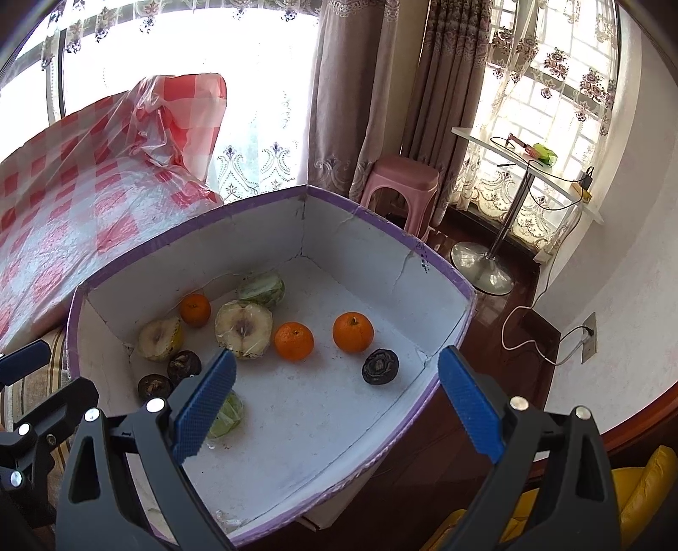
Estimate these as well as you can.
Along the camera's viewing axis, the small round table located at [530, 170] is 0.681 m out.
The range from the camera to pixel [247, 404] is 0.225 m.
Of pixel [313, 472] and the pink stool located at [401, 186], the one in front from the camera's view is pixel [313, 472].
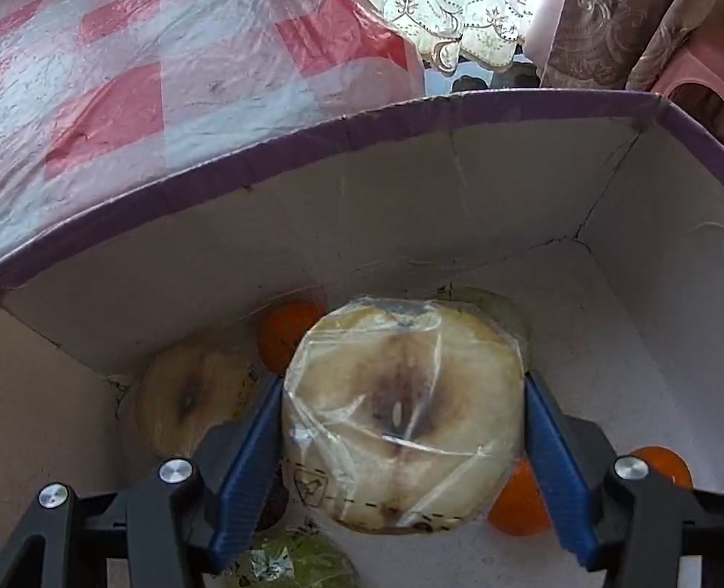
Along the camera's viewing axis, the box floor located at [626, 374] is 0.212 m out.
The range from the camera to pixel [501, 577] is 0.171 m.
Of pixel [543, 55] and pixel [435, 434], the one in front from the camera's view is pixel [435, 434].
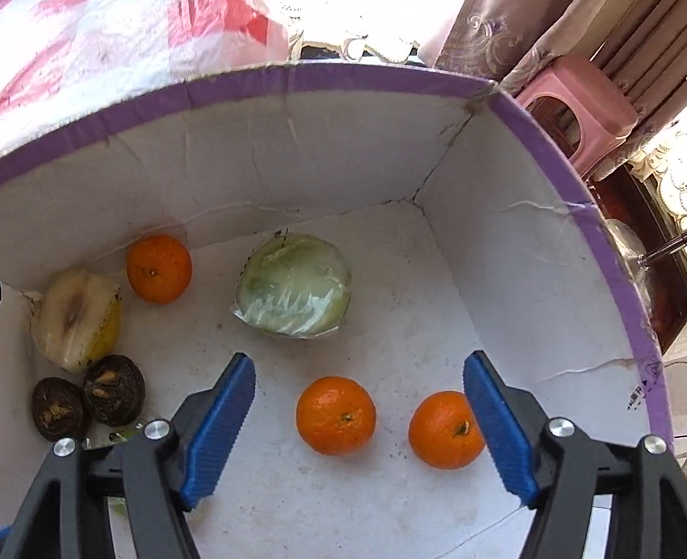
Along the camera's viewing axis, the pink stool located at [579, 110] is 0.661 m out.
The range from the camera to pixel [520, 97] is 0.797 m.
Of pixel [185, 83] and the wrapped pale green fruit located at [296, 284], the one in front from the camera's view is pixel [185, 83].
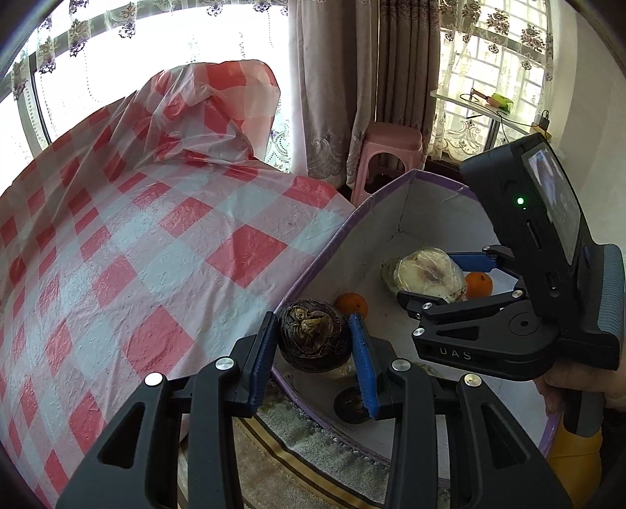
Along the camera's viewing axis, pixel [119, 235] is 0.237 m out.
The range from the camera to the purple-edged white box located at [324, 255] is 0.201 m.
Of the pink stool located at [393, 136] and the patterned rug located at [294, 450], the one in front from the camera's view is the patterned rug.
